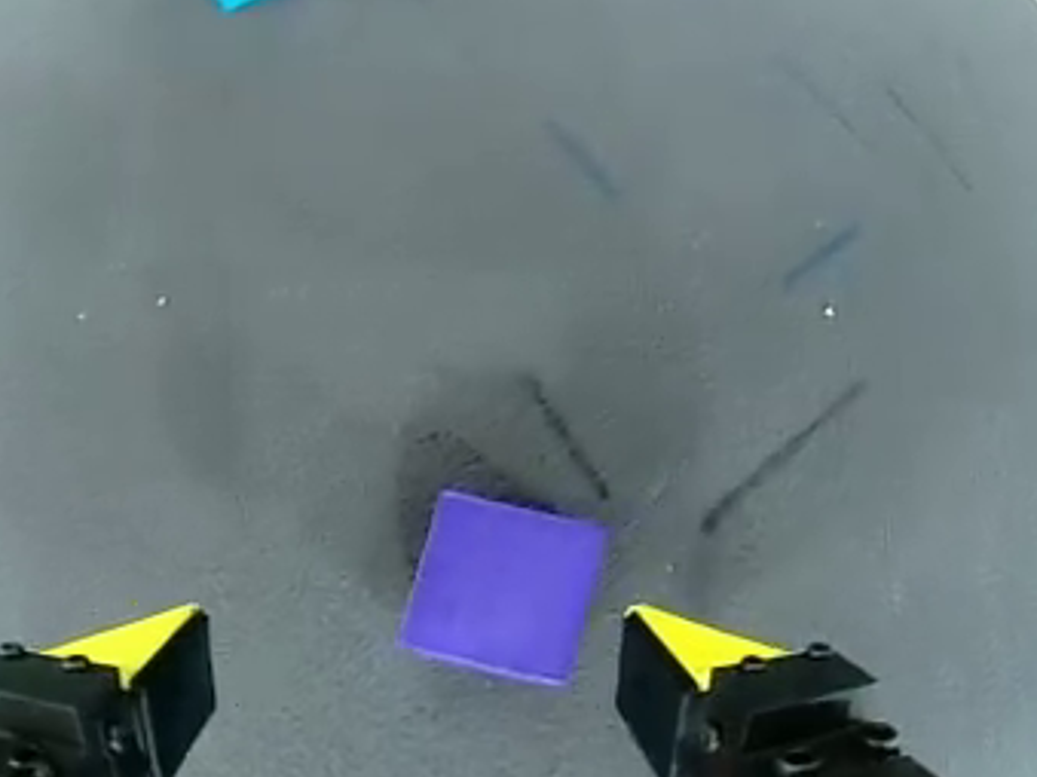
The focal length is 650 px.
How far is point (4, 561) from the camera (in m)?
0.144
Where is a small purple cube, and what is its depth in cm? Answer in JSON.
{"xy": [503, 591], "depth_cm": 10.5}
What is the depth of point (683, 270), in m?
0.148
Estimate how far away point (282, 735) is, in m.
0.130
